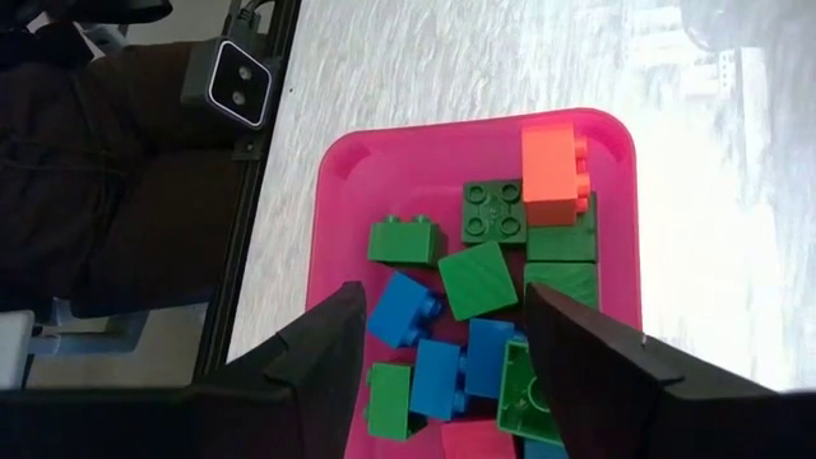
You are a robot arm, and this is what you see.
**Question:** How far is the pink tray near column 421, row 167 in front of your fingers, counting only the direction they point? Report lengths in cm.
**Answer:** 13.4 cm

